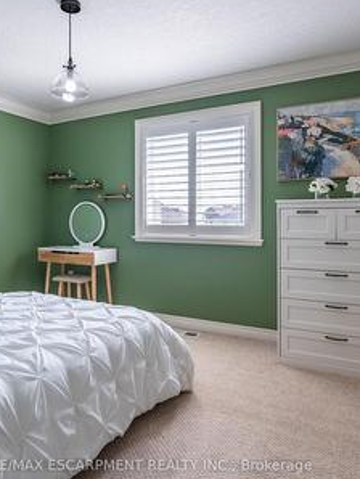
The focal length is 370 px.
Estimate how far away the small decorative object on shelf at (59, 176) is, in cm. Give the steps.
Endpoints: (46, 176), (75, 174)
True size ≈ 35.9 cm
Apparent size = √((75 - 46)² + (176 - 174)²) = 29 px
Distance from the camera = focal length × true size / apparent size = 370 × 35.9 / 29 = 458.0 cm
